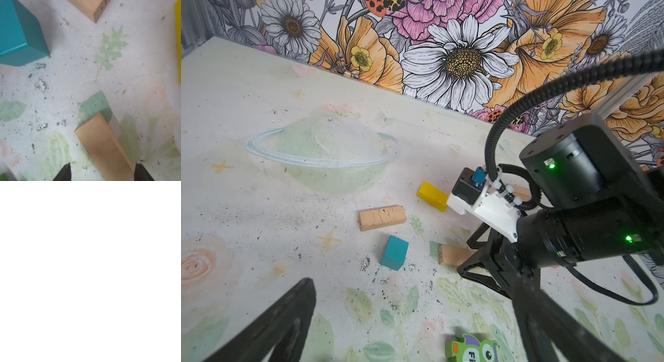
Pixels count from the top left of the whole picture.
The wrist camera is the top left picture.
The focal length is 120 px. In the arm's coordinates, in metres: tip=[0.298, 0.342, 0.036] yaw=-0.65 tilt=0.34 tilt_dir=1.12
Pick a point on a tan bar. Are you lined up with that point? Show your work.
Tan bar: at (105, 152)
Where the gripper would land: (102, 164)
Error right in the image ≈ 0.003 m
Error up in the image ≈ 0.010 m
Image right, in the arm's axes = (cos(yaw), sin(yaw)) = (cos(-0.65), sin(-0.65)) = (0.796, -0.605)
Image up, in the arm's axes = (-sin(yaw), cos(yaw)) = (0.605, 0.796)
Move = error right · image right + error up · image up = 0.003 · (0.796, -0.605) + 0.010 · (0.605, 0.796) = (0.008, 0.006) m
Target = tip + move = (0.298, 0.342) + (0.008, 0.006) = (0.306, 0.348) m
Length of the move = √(0.008² + 0.006²) = 0.010 m
Lined up (within 0.02 m)? 0.010 < 0.02, so yes
